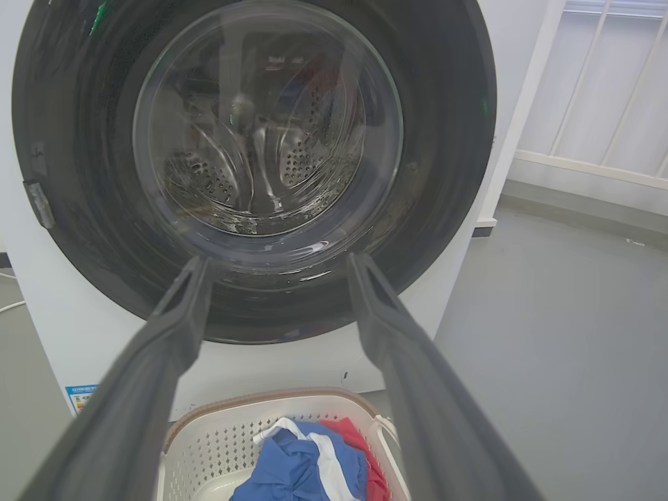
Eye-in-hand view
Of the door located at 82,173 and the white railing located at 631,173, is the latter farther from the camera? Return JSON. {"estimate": true}
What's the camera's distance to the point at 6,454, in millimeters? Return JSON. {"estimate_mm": 487}
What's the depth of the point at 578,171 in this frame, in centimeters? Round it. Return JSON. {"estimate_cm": 173}
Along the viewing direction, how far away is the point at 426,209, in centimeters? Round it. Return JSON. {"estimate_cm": 44}
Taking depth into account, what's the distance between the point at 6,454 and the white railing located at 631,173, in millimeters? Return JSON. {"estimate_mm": 2296}
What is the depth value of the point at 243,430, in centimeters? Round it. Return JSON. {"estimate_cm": 50}
